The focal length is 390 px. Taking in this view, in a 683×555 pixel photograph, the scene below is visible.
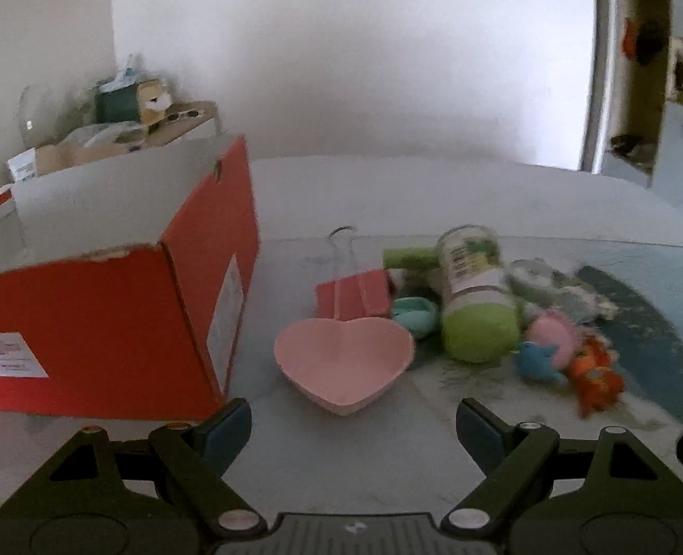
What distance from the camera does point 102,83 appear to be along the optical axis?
2.783 ft

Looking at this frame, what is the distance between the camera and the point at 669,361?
0.21 meters

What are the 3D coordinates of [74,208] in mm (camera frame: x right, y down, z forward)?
(-268, -75, 325)

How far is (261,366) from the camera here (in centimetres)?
23.2

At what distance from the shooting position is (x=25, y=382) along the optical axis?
171 mm

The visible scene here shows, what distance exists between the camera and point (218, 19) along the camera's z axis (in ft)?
3.25

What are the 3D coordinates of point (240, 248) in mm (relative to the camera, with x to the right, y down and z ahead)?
(-75, -22, 285)

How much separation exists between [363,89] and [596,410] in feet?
3.82

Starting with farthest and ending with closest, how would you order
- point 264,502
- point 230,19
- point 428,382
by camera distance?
point 230,19 > point 428,382 > point 264,502

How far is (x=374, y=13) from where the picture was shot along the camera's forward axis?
3.278ft

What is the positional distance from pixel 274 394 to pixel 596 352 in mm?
196

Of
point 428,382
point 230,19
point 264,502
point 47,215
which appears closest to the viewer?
point 264,502

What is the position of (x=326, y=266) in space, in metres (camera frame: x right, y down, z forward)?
(-0.013, -0.009, 0.330)

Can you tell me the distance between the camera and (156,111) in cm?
92.1

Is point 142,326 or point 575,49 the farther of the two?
point 575,49

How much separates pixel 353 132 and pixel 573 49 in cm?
84.1

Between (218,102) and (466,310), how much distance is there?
119.8cm

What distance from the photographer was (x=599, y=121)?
7.814ft

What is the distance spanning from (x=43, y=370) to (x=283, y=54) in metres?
1.17

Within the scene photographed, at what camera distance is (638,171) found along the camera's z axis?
6.832 ft

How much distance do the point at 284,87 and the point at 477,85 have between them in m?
0.61

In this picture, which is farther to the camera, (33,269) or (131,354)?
(131,354)
